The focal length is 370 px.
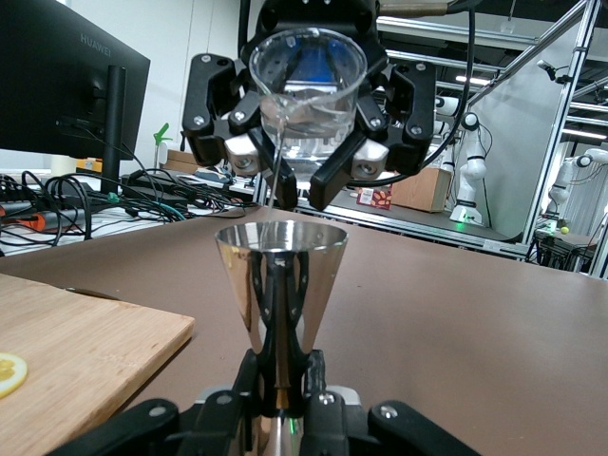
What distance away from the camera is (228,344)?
1.176ft

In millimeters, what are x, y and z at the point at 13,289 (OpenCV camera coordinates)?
(-279, 54, 347)

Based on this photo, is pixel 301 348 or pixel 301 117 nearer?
pixel 301 348

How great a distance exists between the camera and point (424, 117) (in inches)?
8.80

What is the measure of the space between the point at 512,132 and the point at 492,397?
2505 millimetres

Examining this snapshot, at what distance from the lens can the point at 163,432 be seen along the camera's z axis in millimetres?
105

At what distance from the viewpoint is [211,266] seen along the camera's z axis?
58.3 cm

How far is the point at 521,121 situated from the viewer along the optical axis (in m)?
2.298

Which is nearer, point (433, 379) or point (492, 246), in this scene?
point (433, 379)

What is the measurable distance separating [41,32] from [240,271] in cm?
90.9

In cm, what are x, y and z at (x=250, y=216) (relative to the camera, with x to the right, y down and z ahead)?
(-17.4, -4.9, 112.9)

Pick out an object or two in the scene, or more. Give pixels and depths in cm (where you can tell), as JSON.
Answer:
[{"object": "steel jigger", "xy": [282, 277], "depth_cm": 10.7}, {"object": "clear glass beaker", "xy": [306, 93]}]

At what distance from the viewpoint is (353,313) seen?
49.6 centimetres

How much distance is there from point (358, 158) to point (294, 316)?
127 mm

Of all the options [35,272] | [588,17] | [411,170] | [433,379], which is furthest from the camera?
[588,17]

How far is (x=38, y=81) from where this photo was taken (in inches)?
29.65

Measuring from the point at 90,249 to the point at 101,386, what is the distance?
0.378 m

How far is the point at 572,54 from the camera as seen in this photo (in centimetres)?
173.9
